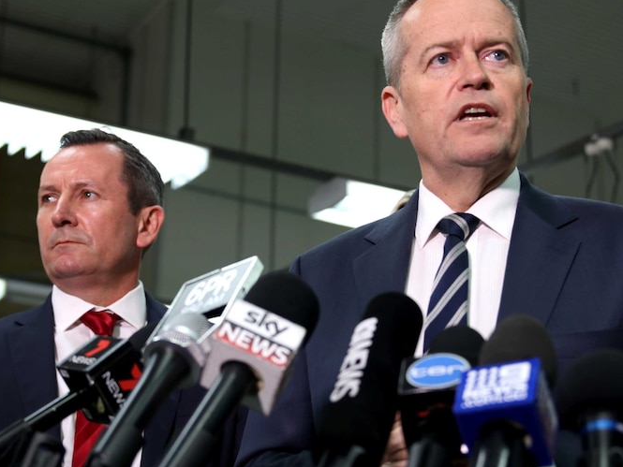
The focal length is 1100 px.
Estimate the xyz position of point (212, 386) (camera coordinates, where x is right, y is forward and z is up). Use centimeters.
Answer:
(-10, 110, -15)

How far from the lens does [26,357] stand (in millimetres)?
2317

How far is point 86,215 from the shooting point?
2.52 metres

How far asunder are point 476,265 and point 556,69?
696cm

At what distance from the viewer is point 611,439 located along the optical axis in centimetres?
95

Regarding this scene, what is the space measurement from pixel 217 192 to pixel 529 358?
26.5ft

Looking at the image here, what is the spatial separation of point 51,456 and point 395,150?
8017mm

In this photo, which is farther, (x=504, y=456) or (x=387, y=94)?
(x=387, y=94)

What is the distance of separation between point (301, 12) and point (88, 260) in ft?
18.9

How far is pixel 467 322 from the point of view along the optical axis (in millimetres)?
1603

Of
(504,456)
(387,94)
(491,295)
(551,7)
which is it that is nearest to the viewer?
(504,456)

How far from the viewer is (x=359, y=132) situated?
9001 millimetres

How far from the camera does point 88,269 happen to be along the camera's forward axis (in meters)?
2.48

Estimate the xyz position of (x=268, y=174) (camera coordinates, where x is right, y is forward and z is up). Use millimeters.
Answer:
(-357, 9125, 489)

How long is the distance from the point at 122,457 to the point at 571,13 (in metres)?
7.00

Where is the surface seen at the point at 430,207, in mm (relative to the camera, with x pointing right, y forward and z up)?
(199, 1836, 44)

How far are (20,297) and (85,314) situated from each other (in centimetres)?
695

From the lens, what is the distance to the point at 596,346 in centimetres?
152

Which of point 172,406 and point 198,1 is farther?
point 198,1

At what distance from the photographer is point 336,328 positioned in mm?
1733

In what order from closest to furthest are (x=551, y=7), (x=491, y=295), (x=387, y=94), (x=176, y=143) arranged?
(x=491, y=295) < (x=387, y=94) < (x=176, y=143) < (x=551, y=7)

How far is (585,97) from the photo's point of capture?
8.73 m

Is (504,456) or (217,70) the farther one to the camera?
(217,70)
